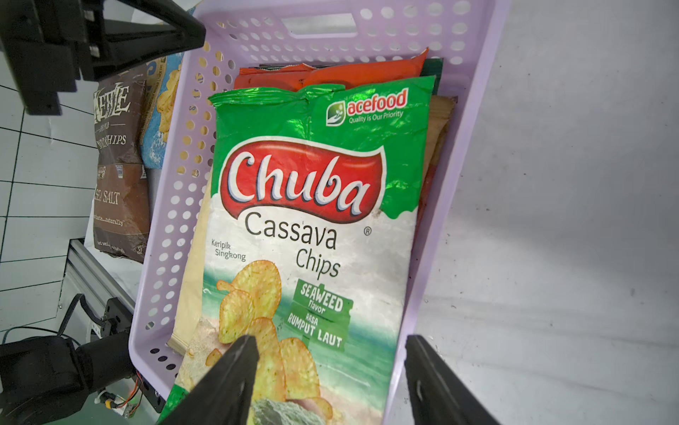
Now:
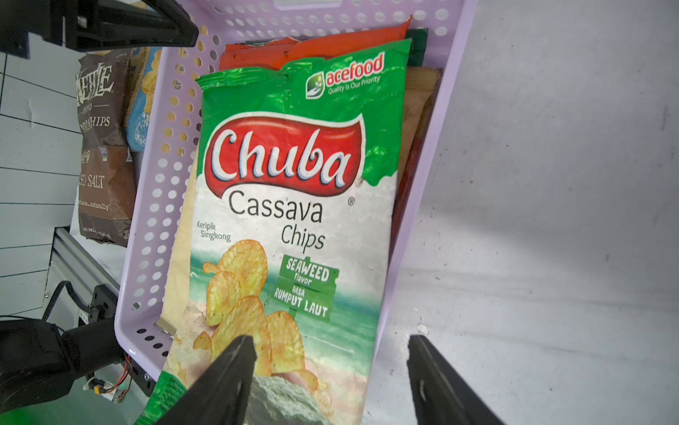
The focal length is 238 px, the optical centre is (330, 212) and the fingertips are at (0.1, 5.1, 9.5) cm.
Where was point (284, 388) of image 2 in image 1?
[299, 414]
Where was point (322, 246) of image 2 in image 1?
[337, 274]
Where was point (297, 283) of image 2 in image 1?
[310, 310]
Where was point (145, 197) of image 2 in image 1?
[161, 217]
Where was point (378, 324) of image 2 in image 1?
[395, 359]
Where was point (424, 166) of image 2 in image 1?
[445, 201]
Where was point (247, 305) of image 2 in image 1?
[259, 327]
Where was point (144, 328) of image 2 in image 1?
[157, 348]
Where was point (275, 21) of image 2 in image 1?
[290, 47]
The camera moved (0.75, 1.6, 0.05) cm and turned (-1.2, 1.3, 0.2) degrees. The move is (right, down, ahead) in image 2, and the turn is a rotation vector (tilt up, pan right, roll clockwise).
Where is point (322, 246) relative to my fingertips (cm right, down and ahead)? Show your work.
Match in image 1: (337, 274)
Lens distortion: small
With the camera's turn undone = (337, 274) rotated by (1.2, -1.3, -0.2) degrees = (332, 269)
Disparity in y = 269 − 246 = 23 px
Pixels from centre = 269 − 212 = 57 px
Depth = (focal length × move down − pixels from centre × move ahead) ÷ disparity = (238 × 1.6 − 57 × 0.05) ÷ 23 = (380.8 − 2.85) ÷ 23 = 377.95 ÷ 23 = 16.4 cm
Right of the camera ≈ -0.6 cm
Down from the camera ≈ 2.2 cm
From the fingertips = (right, down, depth) − fingertips = (-0.6, 2.2, 16.4) − (0.1, 5.1, 9.5) = (-0.7, -2.9, 6.9) cm
Between the fingers? no
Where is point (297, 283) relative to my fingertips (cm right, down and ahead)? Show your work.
Match in image 1: (310, 310)
Lens distortion: small
With the camera's turn undone = (310, 310) rotated by (1.2, -1.3, -0.2) degrees = (305, 304)
Disparity in y = 304 − 283 = 21 px
Pixels from centre = 304 − 212 = 92 px
Depth = (focal length × move down − pixels from centre × move ahead) ÷ disparity = (238 × 1.6 − 92 × 0.05) ÷ 21 = (380.8 − 4.6) ÷ 21 = 376.2 ÷ 21 = 17.9 cm
Right of the camera ≈ -2.5 cm
Down from the camera ≈ 5.0 cm
From the fingertips = (right, down, depth) − fingertips = (-2.5, 5.0, 17.9) − (0.1, 5.1, 9.5) = (-2.6, -0.1, 8.4) cm
Between the fingers? no
